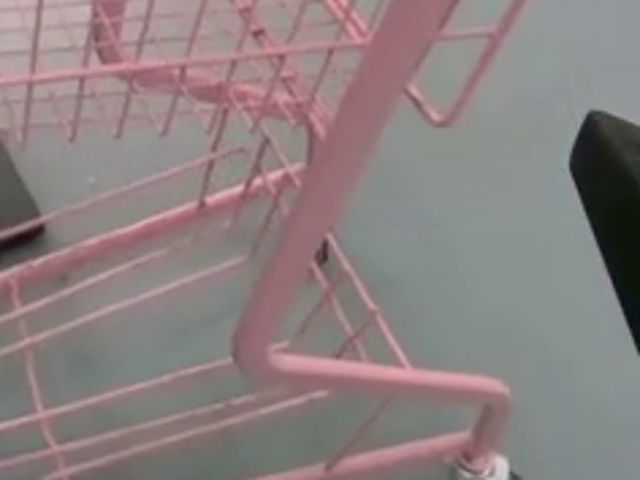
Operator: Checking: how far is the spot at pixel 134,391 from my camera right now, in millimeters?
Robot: 1004 millimeters
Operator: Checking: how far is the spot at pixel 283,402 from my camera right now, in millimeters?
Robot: 991 millimeters
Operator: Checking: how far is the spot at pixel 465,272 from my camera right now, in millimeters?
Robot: 1243 millimeters
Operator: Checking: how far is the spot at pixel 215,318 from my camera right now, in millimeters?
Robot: 1095 millimeters
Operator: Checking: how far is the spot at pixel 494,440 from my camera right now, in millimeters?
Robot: 954 millimeters
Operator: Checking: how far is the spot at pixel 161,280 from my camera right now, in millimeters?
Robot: 1103 millimeters
